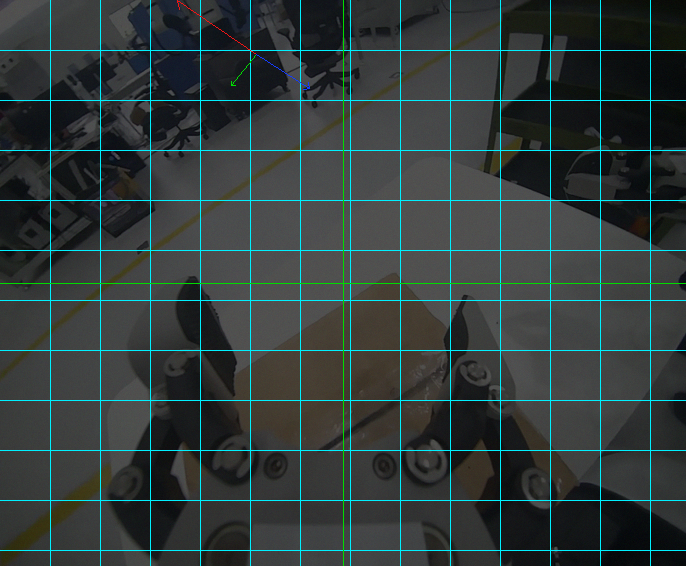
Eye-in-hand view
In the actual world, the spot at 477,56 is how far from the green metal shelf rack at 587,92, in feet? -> 6.6 ft
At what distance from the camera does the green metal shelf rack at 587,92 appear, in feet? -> 2.8 ft
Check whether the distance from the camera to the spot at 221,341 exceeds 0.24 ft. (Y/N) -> Y
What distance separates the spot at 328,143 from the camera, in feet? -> 6.8 ft
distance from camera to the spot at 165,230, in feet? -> 6.8 ft
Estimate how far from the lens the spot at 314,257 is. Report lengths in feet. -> 1.9 ft
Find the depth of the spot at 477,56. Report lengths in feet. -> 7.3 ft
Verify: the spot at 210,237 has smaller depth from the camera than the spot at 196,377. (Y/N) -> N
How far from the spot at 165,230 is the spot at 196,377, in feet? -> 8.1 ft
